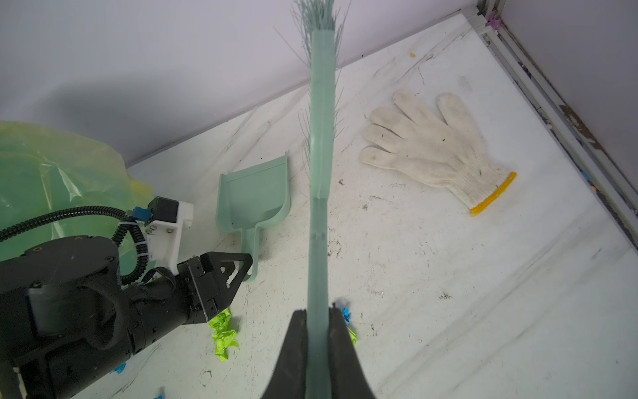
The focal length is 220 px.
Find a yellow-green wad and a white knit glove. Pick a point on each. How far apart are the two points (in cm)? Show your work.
Yellow-green wad: at (223, 333), depth ≈ 33.5 cm
White knit glove: at (431, 148), depth ≈ 33.1 cm
Gap in the image plane ≈ 40.3 cm
Depth gap = 33.5 − 33.1 = 0.4 cm
Straight-line distance = √(gap in the image plane² + depth gap²) = √(40.3² + 0.4²) = 40.3 cm
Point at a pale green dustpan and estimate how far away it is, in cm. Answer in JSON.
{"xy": [253, 197], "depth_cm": 41.5}
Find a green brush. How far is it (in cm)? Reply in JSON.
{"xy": [319, 173], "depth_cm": 9.3}
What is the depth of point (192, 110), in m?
0.496
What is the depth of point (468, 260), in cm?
28.1
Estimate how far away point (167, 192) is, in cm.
49.3
